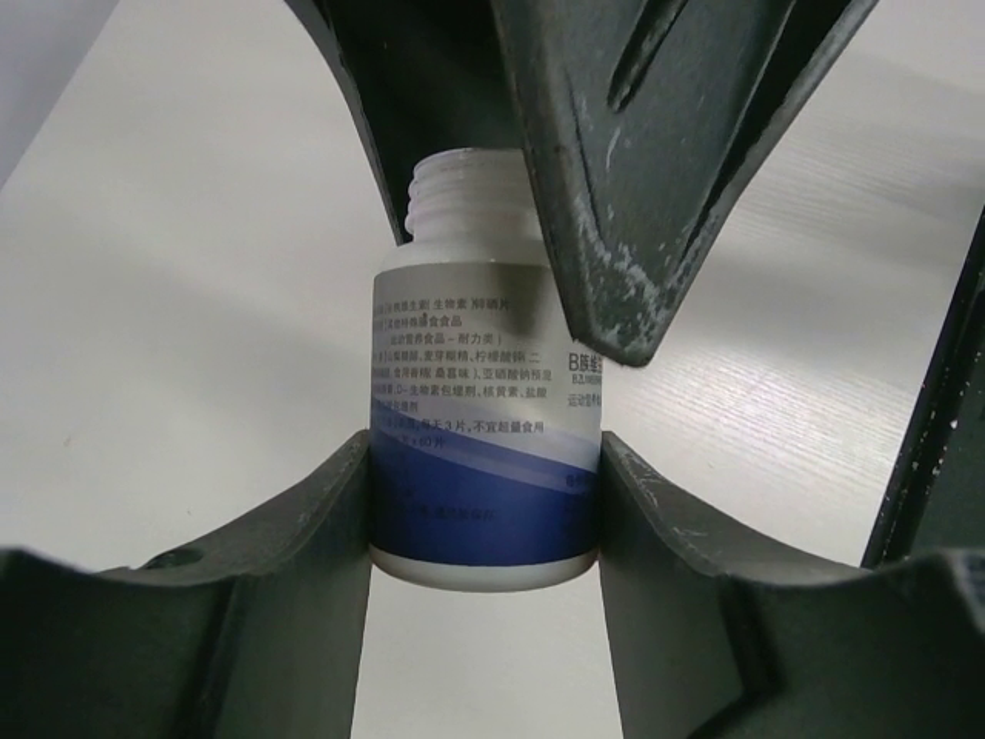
I'd like to know the width of the small white bottle near x=487, y=393.
2 in
What is the true length of the small white bottle near x=487, y=393, not its size in pixels?
3 in
Estimate depth: the small white bottle near x=487, y=393.
4 in
